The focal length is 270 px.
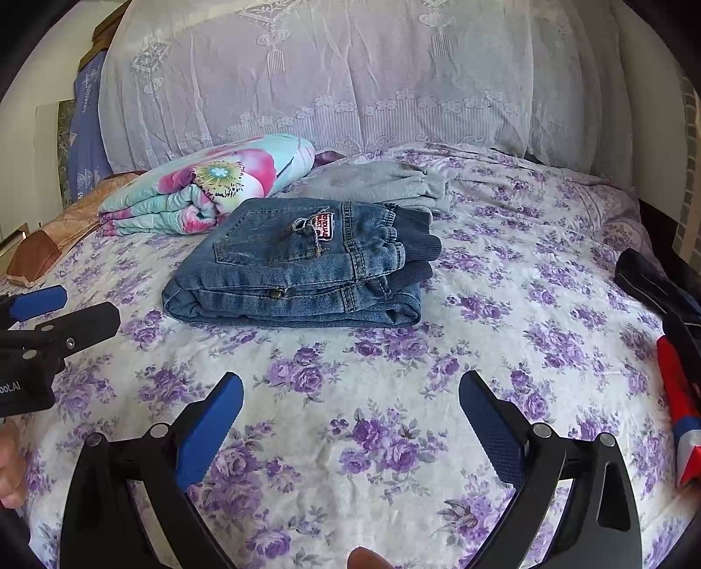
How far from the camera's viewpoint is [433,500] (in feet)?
0.357

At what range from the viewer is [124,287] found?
0.815ft

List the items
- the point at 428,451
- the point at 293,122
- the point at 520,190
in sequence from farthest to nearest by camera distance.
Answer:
the point at 293,122, the point at 520,190, the point at 428,451

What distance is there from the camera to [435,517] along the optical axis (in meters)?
0.100

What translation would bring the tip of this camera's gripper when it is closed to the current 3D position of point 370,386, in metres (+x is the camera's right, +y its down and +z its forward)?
(0.012, 0.023, 0.046)

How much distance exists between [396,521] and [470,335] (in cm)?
15.7

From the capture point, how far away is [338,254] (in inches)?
8.29

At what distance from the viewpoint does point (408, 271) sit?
21.8cm

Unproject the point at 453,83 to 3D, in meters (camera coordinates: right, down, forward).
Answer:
(0.234, -0.495, 0.441)

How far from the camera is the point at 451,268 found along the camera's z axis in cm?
30.2

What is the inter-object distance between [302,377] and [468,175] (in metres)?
0.510

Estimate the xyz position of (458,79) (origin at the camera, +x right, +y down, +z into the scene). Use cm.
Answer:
(24.6, -50.4, 42.9)

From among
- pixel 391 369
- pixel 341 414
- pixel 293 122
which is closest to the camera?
pixel 341 414

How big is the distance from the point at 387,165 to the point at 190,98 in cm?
66.1

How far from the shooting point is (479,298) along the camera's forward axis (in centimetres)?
25.3

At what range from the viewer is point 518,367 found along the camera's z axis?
0.178m

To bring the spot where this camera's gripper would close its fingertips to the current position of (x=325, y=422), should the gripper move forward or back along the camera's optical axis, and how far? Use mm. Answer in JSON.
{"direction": "forward", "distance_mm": 24}

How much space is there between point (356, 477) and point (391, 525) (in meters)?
0.035

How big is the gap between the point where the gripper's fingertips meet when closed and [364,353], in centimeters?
7.2

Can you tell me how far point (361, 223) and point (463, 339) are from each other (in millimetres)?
133

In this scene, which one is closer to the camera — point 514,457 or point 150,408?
point 514,457

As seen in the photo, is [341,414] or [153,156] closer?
[341,414]

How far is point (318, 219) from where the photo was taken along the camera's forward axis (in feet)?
0.773

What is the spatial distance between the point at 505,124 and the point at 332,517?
729 mm

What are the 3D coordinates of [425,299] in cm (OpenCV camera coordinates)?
(7.0, 0.1, 25.2)

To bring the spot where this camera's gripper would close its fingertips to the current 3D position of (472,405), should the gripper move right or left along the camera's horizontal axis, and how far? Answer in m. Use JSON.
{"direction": "right", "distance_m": 0.047}
